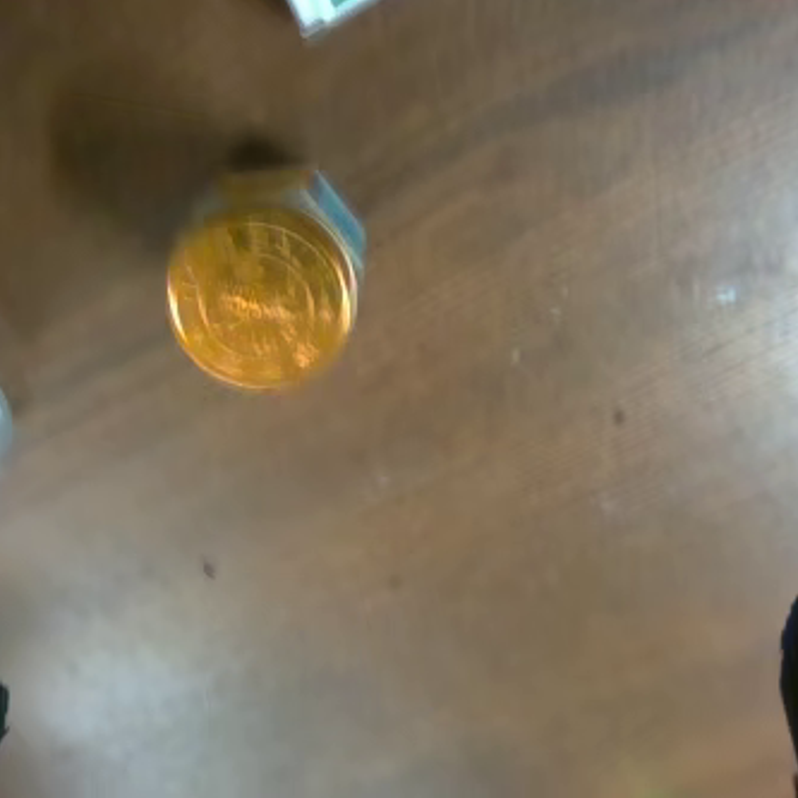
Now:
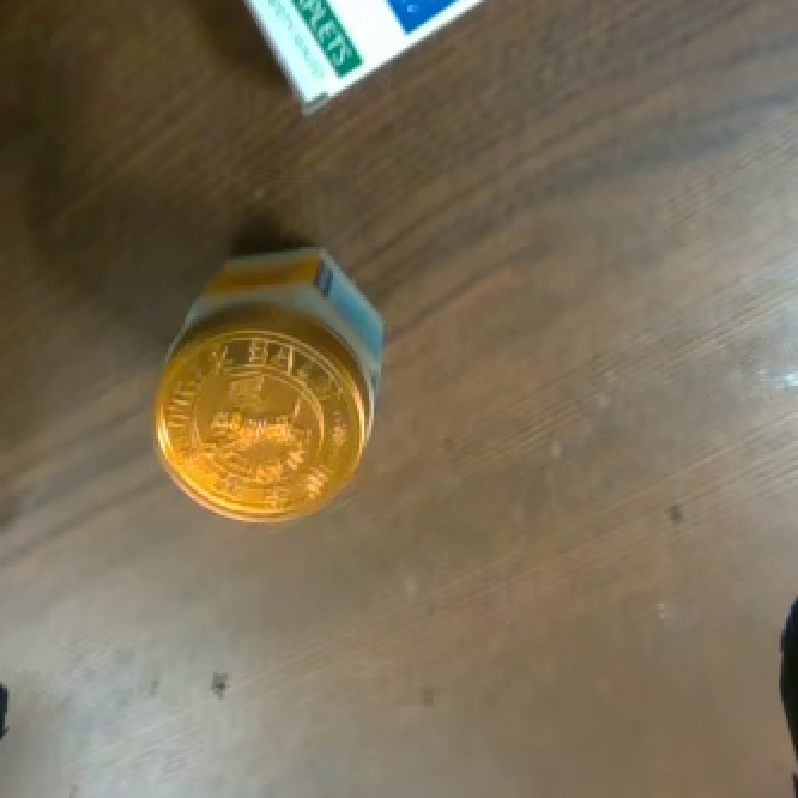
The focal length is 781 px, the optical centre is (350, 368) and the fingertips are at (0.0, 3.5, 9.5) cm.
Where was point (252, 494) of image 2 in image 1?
[249, 368]
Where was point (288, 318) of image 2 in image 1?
[285, 213]
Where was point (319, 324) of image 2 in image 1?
[311, 222]
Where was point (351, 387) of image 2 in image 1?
[337, 275]
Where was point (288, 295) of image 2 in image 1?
[284, 198]
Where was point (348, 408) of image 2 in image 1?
[334, 293]
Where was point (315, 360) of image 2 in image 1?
[307, 247]
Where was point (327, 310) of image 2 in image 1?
[318, 211]
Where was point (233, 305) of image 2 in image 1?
[235, 205]
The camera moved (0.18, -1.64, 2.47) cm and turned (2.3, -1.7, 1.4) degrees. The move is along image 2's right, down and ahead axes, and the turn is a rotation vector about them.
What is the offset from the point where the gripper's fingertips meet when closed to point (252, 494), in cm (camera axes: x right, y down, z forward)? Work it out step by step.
Same point in image 1: (249, 368)
Lens distortion: small
Without the rotation = (249, 368) rotated by (-2.3, 1.7, -1.4) degrees = (273, 401)
Parallax in y = 401 - 494 = -93 px
Pixels from centre = 401 - 368 = 33 px
Depth = (focal length * move down - pixels from centre * move ahead) / parallax = (781 * (-1.64) - 33 * 2.47) / (-93) = (-1280.84 - 81.51) / (-93) = -1362.35 / (-93) = 14.6 cm
Right of the camera = (x - centre x) * depth / focal length = (252 - 350) * 14.6 / 781 = -1.8 cm
Down from the camera = (y - centre y) * depth / focal length = (494 - 368) * 14.6 / 781 = 2.4 cm
From the fingertips = (right, down, depth) - fingertips = (-1.8, 2.4, 14.6) - (0.0, 3.5, 9.5) = (-1.8, -1.1, 5.1) cm
Would the fingertips close on that exact spot? no
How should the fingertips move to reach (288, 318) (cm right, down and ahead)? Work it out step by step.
Same point in image 1: (285, 213)
Lens distortion: small
Without the rotation = (285, 213) rotated by (-2.3, 1.7, -1.4) degrees = (305, 247)
Parallax in y = 247 - 318 = -71 px
Pixels from centre = 247 - 368 = -121 px
Depth = (focal length * move down - pixels from centre * move ahead) / parallax = (781 * (-1.64) - (-121) * 2.47) / (-71) = (-1280.84 - (-298.87)) / (-71) = -981.97 / (-71) = 13.8 cm
Right of the camera = (x - centre x) * depth / focal length = (288 - 350) * 13.8 / 781 = -1.1 cm
Down from the camera = (y - centre y) * depth / focal length = (318 - 368) * 13.8 / 781 = -0.9 cm
From the fingertips = (right, down, depth) - fingertips = (-1.1, -0.9, 13.8) - (0.0, 3.5, 9.5) = (-1.1, -4.4, 4.3) cm
Would the fingertips close on that exact spot? no
